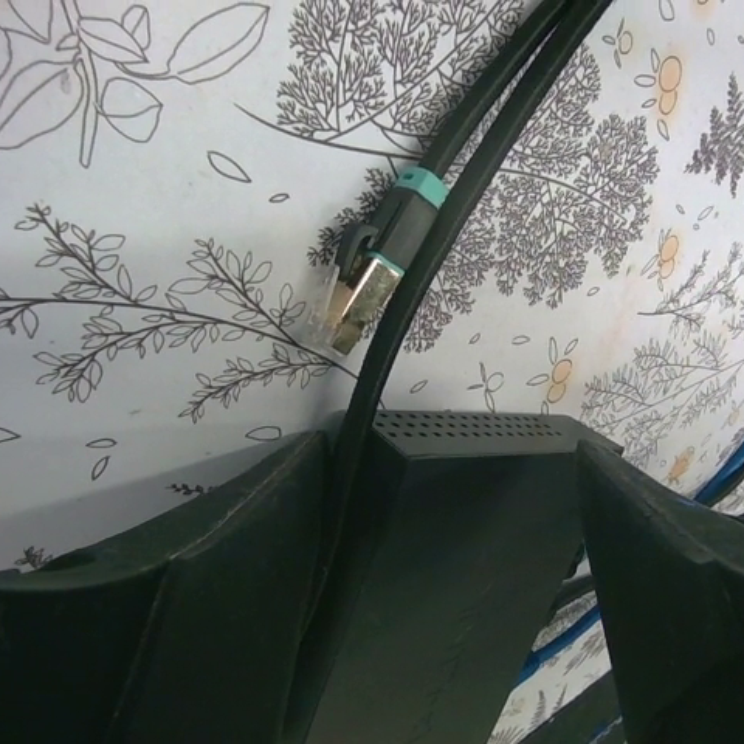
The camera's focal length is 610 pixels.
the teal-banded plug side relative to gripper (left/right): left
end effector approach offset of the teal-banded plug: 0.023 meters
